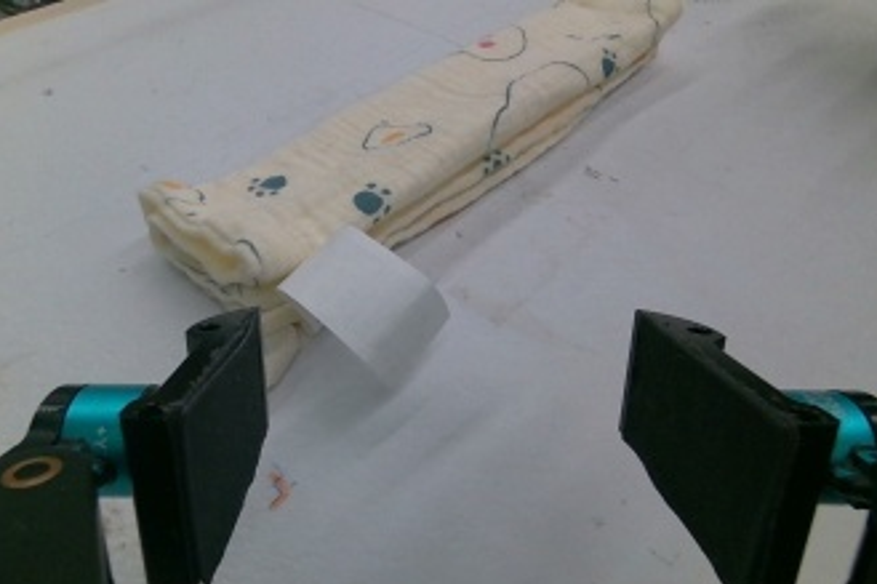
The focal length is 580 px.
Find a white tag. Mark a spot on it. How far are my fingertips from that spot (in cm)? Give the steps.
Where the fingertips would meet: at (438, 358), depth ≈ 11.4 cm
White tag: at (366, 300), depth ≈ 16.3 cm
Forward = object depth − fingertip depth = 16.3 − 11.4 = 4.9 cm
Right of the fingertips ≈ -1.6 cm
Down from the fingertips ≈ -1.3 cm
Distance = √(forward² + right² + down²) = √(4.9² + (-1.6)² + (-1.3)²) = 5.3 cm
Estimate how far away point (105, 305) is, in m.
0.21
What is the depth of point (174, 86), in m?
0.31
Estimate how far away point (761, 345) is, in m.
0.19
